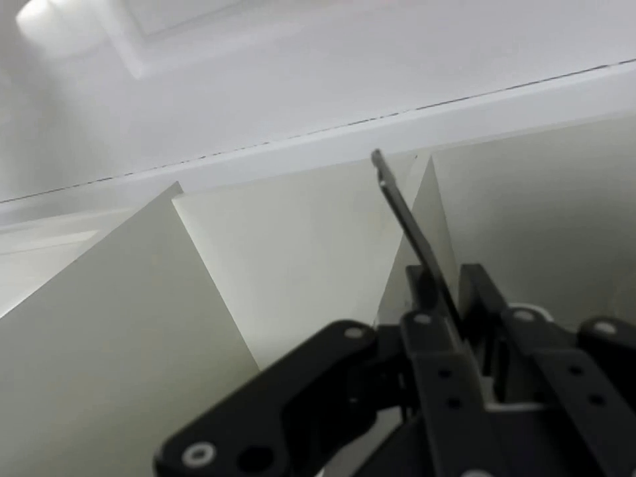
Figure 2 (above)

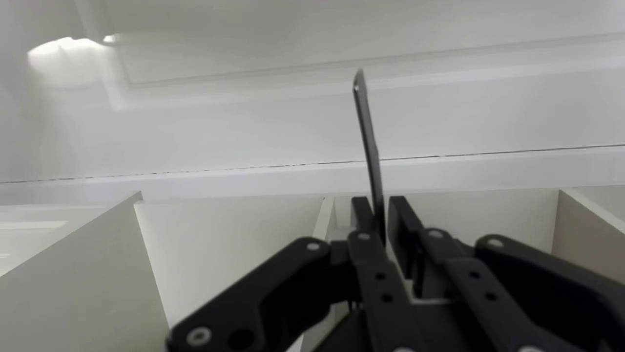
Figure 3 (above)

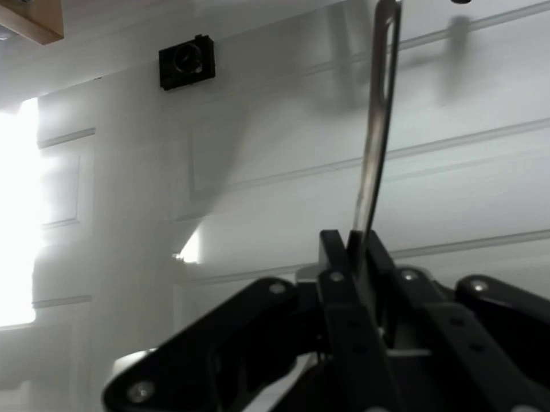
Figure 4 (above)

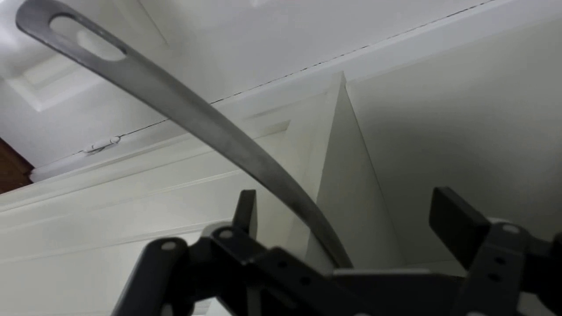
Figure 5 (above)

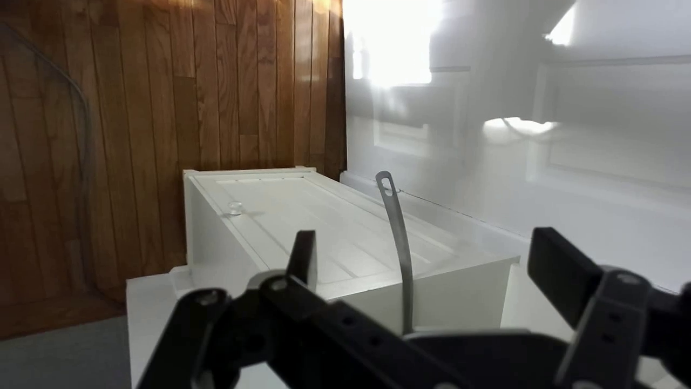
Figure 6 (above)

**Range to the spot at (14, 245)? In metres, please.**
The spot at (14, 245) lies at roughly 1.002 meters from the camera.

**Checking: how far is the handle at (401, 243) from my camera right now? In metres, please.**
As far as I can tell, the handle at (401, 243) is 0.490 meters from the camera.

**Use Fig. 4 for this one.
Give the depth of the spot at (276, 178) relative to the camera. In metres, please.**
The range from the camera to the spot at (276, 178) is 0.649 meters.

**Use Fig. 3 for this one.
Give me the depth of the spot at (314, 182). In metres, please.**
The camera's distance to the spot at (314, 182) comes out to 0.589 meters.

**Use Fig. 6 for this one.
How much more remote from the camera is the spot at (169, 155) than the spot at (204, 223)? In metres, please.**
With the spot at (204, 223) set to zero depth, the spot at (169, 155) sits at 0.234 meters.

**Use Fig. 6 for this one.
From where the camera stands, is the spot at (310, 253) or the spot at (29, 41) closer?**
Checking the spot at (310, 253) against the spot at (29, 41), the one with less depth is the spot at (310, 253).

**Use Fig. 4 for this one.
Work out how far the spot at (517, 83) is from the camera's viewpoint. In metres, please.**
The spot at (517, 83) sits 0.572 meters from the camera.

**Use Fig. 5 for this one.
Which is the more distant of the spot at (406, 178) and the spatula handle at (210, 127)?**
From the camera's viewpoint, the farther of the spot at (406, 178) and the spatula handle at (210, 127) is the spot at (406, 178).

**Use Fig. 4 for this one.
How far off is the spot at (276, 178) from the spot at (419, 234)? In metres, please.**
A straight line from the spot at (419, 234) to the spot at (276, 178) would be 0.224 meters long.

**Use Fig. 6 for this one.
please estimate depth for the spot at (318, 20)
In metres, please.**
The depth of the spot at (318, 20) is 1.249 meters.

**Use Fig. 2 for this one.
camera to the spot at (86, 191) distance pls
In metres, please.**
The depth of the spot at (86, 191) is 0.729 meters.

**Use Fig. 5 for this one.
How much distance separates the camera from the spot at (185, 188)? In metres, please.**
Measured from the camera, the spot at (185, 188) is 0.292 meters away.

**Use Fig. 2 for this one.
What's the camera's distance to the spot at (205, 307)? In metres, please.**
The spot at (205, 307) lies at roughly 0.499 meters from the camera.

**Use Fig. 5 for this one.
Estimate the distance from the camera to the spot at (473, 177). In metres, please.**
The distance between the lens and the spot at (473, 177) is 0.360 meters.

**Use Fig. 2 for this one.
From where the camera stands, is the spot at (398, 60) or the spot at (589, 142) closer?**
Looking at the spot at (398, 60) and the spot at (589, 142), what sits nearer the lens is the spot at (589, 142).

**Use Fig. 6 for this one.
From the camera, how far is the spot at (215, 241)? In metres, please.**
The camera's distance to the spot at (215, 241) comes out to 0.809 meters.

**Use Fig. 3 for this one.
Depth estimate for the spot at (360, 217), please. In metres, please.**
In camera coordinates, the spot at (360, 217) has a depth of 0.147 meters.

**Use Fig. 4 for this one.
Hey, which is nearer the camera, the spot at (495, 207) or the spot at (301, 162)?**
Of the spot at (495, 207) and the spot at (301, 162), the camera is closer to the spot at (495, 207).

